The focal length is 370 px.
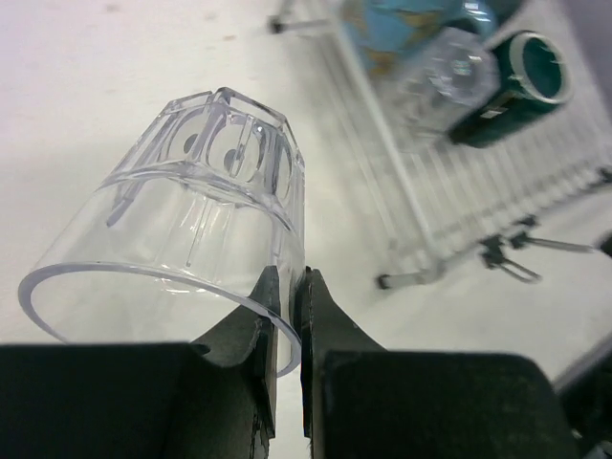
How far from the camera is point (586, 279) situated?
498 mm

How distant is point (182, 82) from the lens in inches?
13.98

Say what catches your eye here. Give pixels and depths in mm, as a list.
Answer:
- light blue mug (394, 32): 315 mm

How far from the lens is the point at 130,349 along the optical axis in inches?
1.38

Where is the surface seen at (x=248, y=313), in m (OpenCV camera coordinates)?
(-0.017, 0.021, 0.099)

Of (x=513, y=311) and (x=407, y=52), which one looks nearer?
(x=407, y=52)

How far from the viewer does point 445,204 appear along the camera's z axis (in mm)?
435

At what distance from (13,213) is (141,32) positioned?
198 millimetres

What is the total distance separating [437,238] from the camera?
424 millimetres

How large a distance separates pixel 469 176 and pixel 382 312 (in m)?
0.20

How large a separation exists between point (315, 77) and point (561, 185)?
373mm

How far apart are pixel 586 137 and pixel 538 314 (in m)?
0.28

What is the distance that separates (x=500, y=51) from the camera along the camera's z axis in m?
0.33

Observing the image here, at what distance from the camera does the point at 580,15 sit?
60.1cm

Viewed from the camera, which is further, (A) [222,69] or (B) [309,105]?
(B) [309,105]

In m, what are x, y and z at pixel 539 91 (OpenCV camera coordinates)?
(0.205, -0.127, 0.331)

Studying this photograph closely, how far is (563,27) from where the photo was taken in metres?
0.57

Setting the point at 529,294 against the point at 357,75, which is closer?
the point at 357,75
